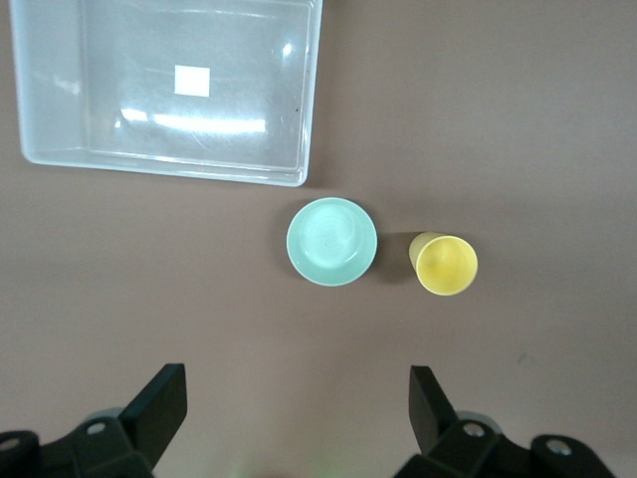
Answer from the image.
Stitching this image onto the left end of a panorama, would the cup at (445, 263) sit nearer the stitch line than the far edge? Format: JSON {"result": "yes"}
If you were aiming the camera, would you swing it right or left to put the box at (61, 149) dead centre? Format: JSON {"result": "left"}
